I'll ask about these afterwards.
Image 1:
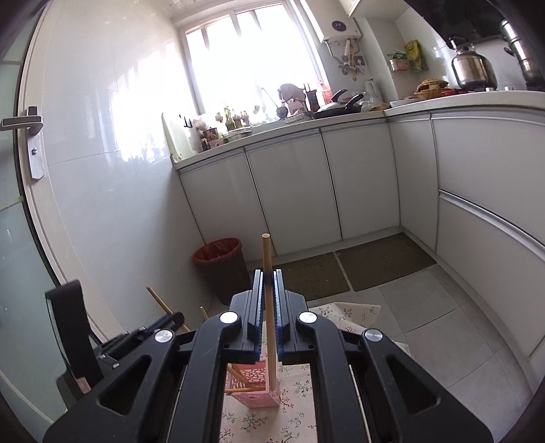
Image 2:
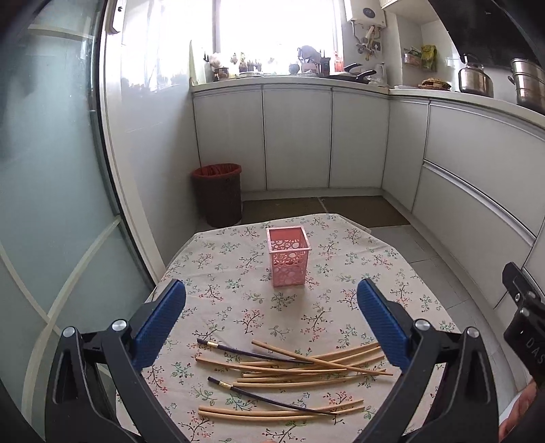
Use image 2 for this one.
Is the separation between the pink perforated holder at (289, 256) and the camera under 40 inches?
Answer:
Yes.
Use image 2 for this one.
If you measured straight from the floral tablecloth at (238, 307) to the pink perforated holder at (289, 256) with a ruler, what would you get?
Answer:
roughly 5.5 inches
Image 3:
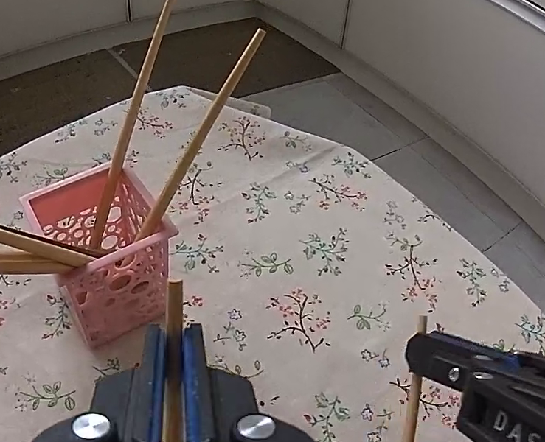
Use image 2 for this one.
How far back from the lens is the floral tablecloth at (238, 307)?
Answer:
I'd estimate 15.0 inches.
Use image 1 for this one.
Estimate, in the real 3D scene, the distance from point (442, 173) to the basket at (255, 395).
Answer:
Straight line: 37.0 inches.
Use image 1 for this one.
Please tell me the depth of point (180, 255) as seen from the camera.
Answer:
About 37.3 inches from the camera.
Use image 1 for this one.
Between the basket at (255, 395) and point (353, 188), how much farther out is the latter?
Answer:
Point (353, 188) sits 31.7 inches further back.
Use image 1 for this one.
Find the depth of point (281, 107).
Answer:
Looks like 57.3 inches.
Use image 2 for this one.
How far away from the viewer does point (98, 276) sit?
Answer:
Its depth is about 10.2 inches.
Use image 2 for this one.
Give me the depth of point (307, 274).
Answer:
I'd estimate 17.7 inches.
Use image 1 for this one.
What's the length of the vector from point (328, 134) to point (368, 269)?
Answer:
Best guess: 28.8 inches.
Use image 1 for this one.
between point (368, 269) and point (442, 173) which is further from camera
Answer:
Point (368, 269).
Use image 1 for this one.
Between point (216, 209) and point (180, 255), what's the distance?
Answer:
They're about 13.5 inches apart.
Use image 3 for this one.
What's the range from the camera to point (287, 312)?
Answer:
The depth is 13.7 inches.
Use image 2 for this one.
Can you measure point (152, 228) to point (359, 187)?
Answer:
Estimated: 49.6 inches.
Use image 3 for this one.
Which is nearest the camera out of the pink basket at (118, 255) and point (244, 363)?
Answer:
the pink basket at (118, 255)
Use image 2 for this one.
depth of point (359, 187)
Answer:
Close to 52.9 inches.
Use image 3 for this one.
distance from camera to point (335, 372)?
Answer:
I'd say 12.5 inches.
